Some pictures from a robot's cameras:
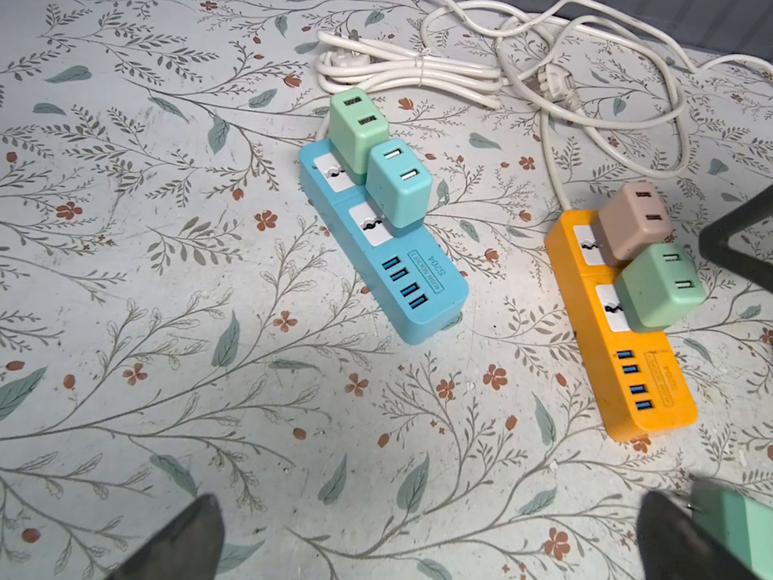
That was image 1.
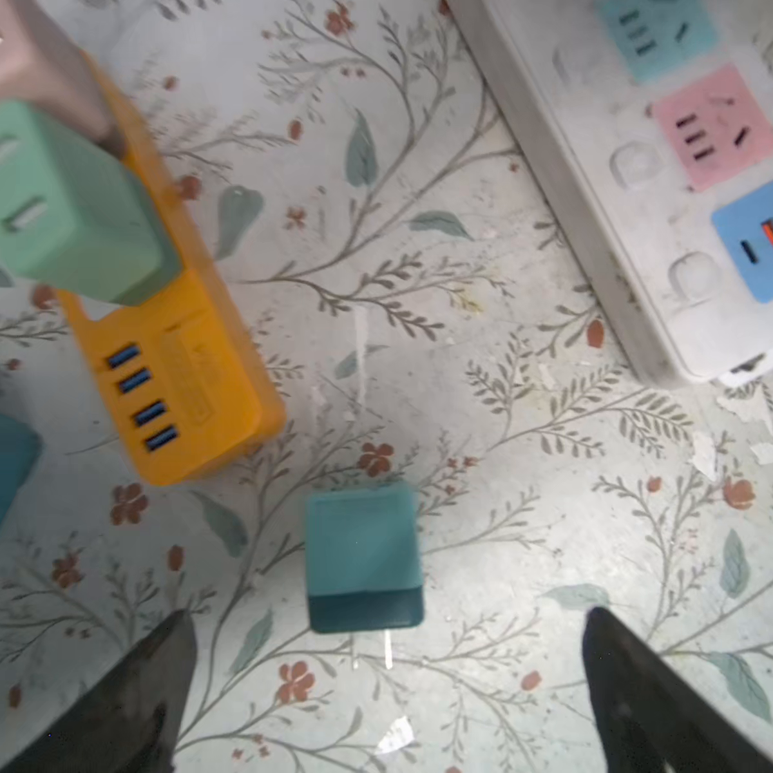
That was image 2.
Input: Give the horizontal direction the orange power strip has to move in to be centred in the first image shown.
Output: left
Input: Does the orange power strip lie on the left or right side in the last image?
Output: left
